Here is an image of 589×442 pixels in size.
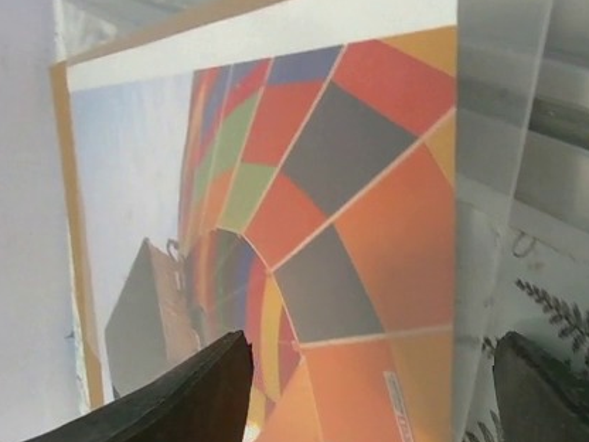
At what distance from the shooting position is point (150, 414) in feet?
0.303

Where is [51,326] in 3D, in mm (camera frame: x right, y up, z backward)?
(-231, -103, -616)

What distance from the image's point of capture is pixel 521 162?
15.9 centimetres

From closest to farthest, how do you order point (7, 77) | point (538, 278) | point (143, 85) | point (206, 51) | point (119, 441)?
point (119, 441), point (538, 278), point (206, 51), point (143, 85), point (7, 77)

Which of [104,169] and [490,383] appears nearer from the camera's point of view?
[490,383]

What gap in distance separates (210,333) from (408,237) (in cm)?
16.4

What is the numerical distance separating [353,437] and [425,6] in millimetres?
136

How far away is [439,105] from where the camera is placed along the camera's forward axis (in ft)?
0.490

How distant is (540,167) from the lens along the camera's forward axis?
154mm

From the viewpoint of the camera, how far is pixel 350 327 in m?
0.195

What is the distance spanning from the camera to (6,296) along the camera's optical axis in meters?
0.585

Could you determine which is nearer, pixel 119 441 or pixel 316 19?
pixel 119 441

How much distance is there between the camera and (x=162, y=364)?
1.230 feet

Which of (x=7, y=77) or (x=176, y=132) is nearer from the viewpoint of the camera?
(x=176, y=132)

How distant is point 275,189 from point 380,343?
0.074 m

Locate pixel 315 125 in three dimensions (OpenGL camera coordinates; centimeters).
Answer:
(0.7, 3.0, -19.9)

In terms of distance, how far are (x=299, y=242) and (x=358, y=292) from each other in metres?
0.036

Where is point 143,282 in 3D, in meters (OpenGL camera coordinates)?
(-0.090, -0.038, -0.387)

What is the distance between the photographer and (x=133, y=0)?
381mm

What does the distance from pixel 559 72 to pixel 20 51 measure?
1.562 ft

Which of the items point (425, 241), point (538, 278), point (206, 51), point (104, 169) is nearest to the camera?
point (538, 278)

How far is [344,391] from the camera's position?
0.203 metres

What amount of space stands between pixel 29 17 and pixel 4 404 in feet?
1.181
